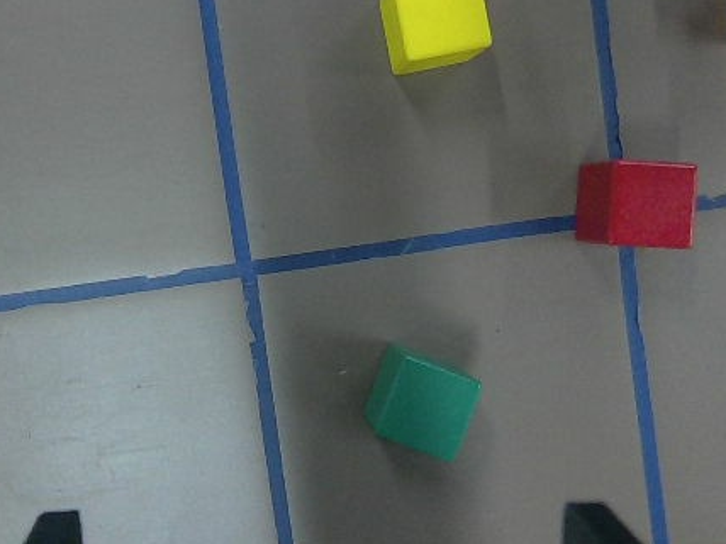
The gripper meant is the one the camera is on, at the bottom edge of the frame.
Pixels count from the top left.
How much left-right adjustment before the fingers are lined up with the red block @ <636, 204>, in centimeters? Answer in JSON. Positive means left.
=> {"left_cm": -20.4}
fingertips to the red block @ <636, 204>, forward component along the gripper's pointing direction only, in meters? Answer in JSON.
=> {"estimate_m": 0.299}
